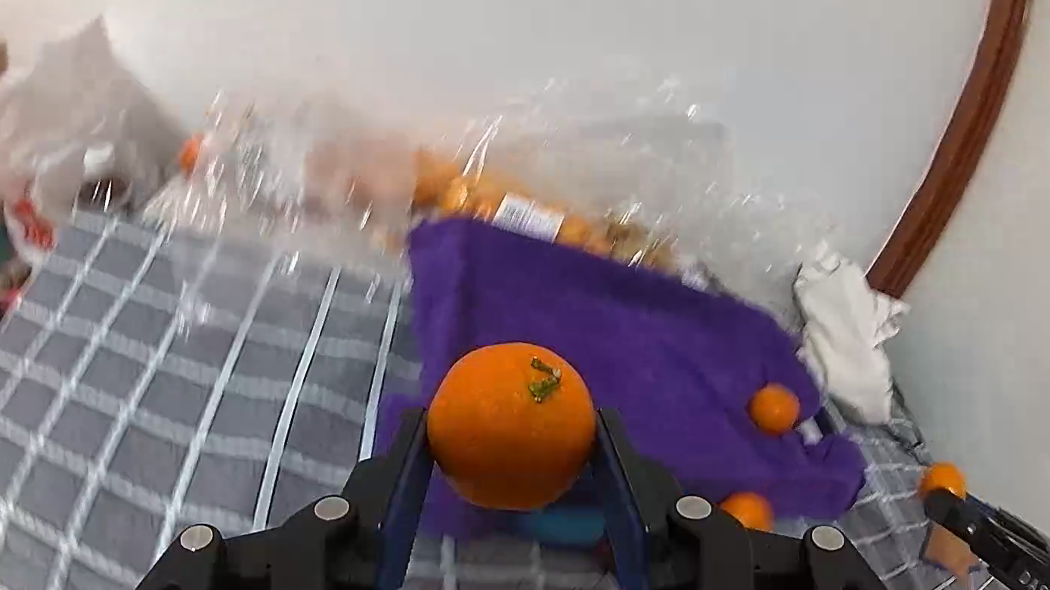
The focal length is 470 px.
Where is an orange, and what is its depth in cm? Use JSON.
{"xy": [512, 412], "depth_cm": 10.0}
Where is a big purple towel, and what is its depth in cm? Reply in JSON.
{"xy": [671, 355], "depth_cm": 36.3}
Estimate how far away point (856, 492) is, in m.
0.276
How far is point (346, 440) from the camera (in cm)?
21.1
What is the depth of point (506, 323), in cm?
32.1
